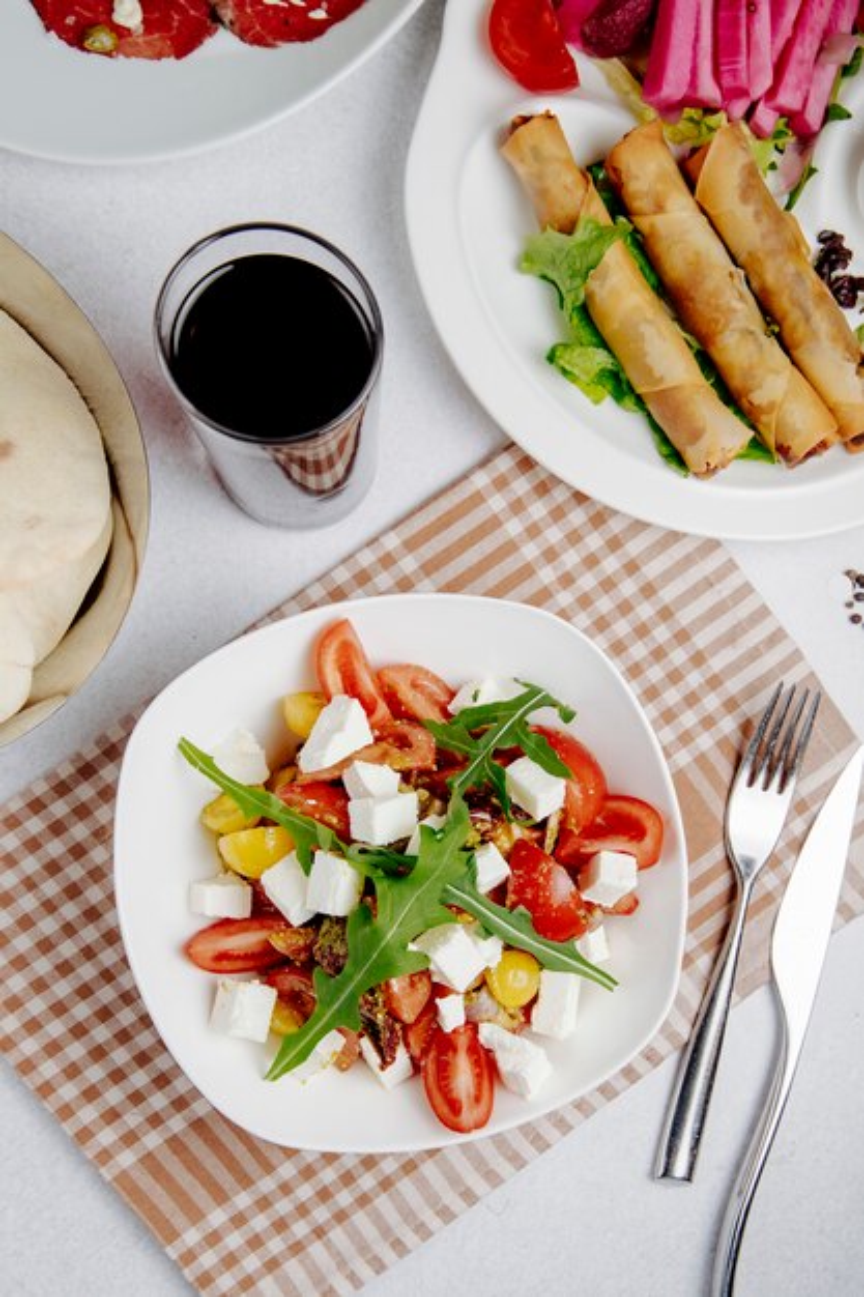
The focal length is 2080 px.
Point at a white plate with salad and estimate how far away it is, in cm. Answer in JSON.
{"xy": [450, 889], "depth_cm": 71.8}
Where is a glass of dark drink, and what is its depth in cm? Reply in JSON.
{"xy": [276, 369], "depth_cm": 72.9}
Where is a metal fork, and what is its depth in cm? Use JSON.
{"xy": [746, 860], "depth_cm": 80.1}
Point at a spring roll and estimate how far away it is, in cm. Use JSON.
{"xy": [626, 303], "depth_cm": 79.8}
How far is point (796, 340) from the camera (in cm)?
82.3
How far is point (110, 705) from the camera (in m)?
0.787
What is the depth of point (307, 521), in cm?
78.7
